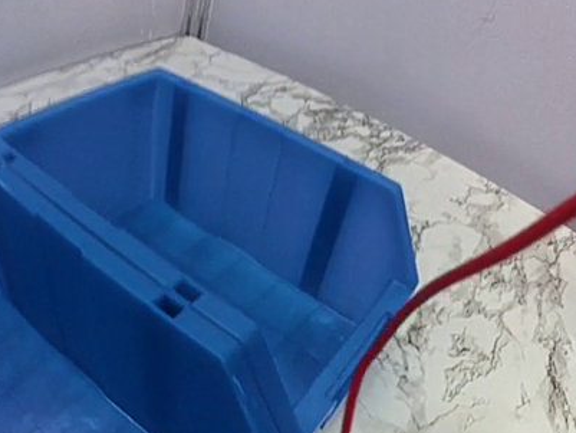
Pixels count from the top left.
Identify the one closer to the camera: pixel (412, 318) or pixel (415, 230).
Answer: Pixel (412, 318).
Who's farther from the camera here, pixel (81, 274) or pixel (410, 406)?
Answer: Pixel (410, 406).
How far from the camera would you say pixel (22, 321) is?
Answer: Approx. 277 millimeters.
